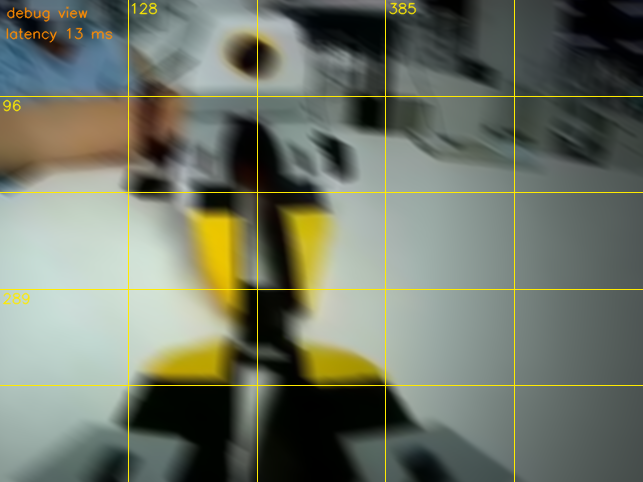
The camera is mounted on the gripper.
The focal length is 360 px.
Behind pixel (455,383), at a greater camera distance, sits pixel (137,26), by 157.1 in.
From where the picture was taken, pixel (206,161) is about 7.6 in away.
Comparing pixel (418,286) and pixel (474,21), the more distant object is pixel (474,21).
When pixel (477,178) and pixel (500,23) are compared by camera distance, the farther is pixel (500,23).
